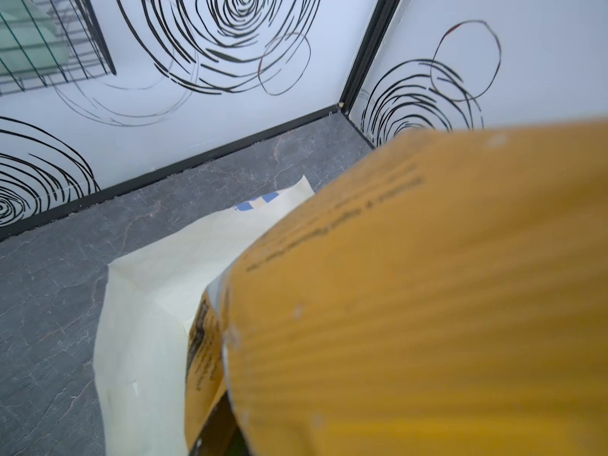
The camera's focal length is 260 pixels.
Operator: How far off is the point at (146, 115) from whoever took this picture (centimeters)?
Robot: About 42.2 centimeters from the camera.
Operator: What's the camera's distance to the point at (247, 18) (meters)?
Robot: That's 0.407 meters.
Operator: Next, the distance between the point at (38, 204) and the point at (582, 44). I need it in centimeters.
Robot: I get 86.1 centimeters.
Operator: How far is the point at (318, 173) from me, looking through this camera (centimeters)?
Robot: The depth is 57.7 centimeters.
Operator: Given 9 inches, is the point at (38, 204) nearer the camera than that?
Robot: no
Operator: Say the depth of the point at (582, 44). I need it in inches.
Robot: Somewhere near 14.8 inches.
